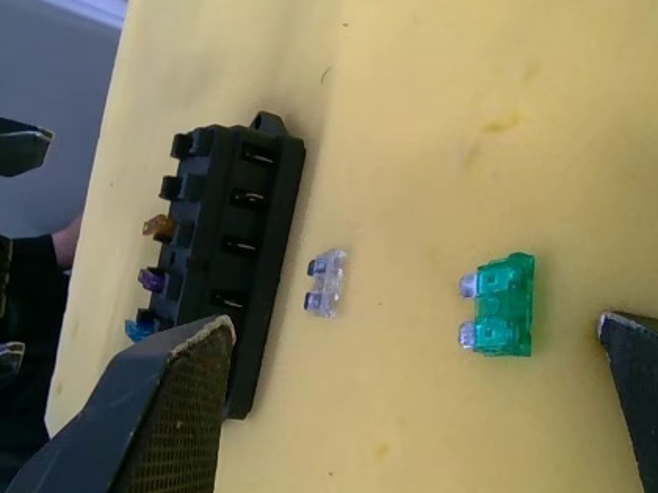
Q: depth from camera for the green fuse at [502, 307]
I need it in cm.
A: 10.9 cm.
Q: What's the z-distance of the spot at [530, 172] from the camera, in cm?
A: 11.6 cm.
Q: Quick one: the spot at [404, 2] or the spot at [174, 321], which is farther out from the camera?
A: The spot at [174, 321].
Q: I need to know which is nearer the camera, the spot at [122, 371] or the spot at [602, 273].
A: The spot at [122, 371].
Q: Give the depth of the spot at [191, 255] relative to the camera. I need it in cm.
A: 19.1 cm.
